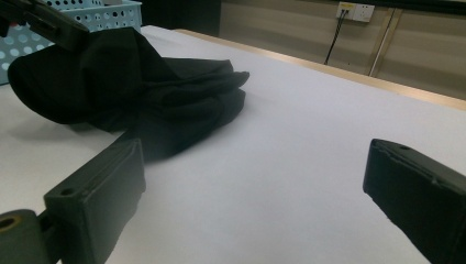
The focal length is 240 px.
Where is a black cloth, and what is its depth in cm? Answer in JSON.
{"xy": [110, 85], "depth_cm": 22.4}
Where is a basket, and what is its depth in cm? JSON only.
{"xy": [101, 18], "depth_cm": 38.1}
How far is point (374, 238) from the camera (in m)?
0.162
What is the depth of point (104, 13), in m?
0.381
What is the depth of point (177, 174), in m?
0.204
